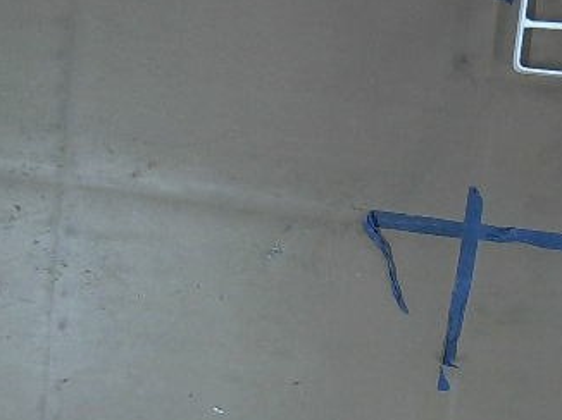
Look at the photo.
Prompt: Depth estimate for the spot at <85, 284>, please. Round it. Don't use digits.
Response: Twenty inches.

Prompt: Estimate how far from the lens the spot at <369, 191> is. Round it. Don't use digits.
Response: Nineteen inches.

Prompt: is the spot at <111, 267> further away than 10 inches from cam
(yes/no)
Response: Yes.

Prompt: How far back from the lens is the spot at <376, 18>? Round it. Don't use digits.
Response: Nineteen inches.

Prompt: Where along the depth axis is the spot at <428, 295>, counting from the camera? Round it. Don't use digits.
Response: Nineteen inches.

Prompt: How far is the spot at <169, 236> from where the picture was taken? Round it. Don't use digits.
Response: Twenty inches.

Prompt: how far is it the spot at <376, 18> to the spot at <85, 284>
Round it. Don't use digits.
Response: Nine inches.

